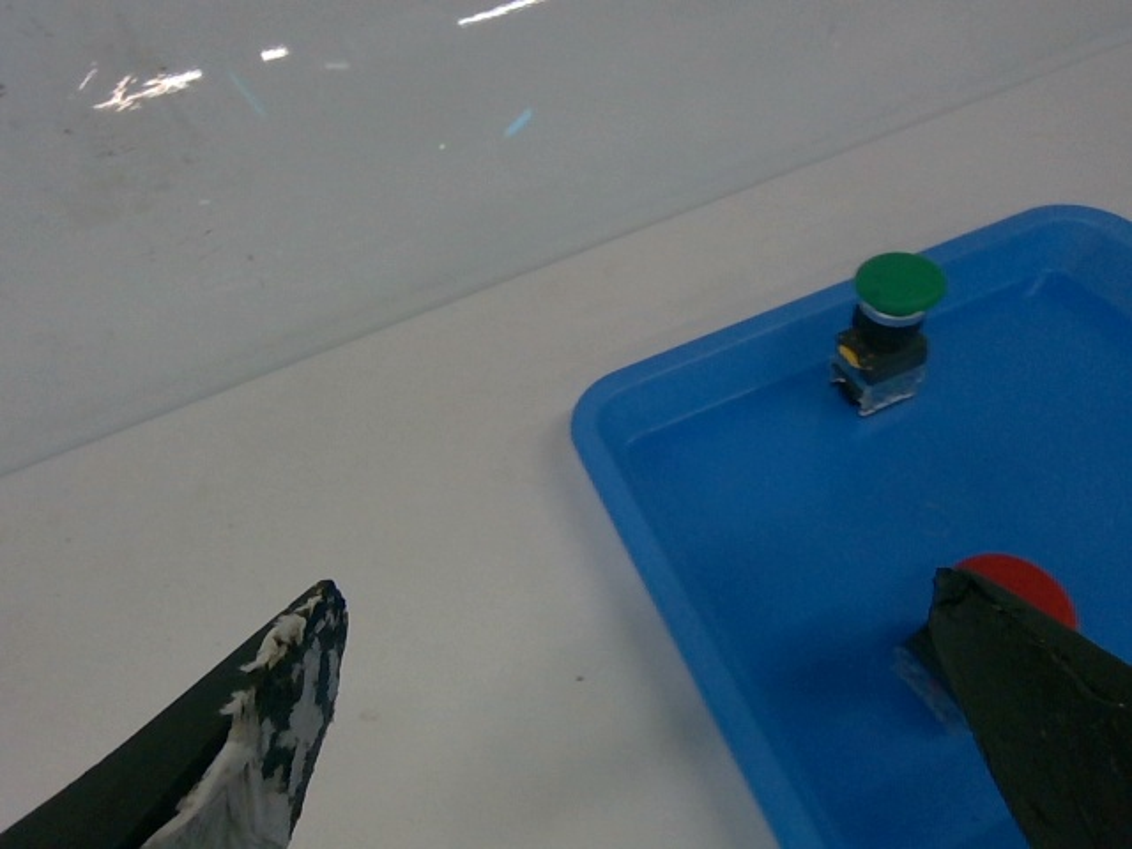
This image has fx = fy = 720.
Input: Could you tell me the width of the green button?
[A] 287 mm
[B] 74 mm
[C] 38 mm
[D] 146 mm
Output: C
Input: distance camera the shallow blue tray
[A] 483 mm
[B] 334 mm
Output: B
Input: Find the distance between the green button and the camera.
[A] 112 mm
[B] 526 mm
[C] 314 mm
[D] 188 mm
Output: C
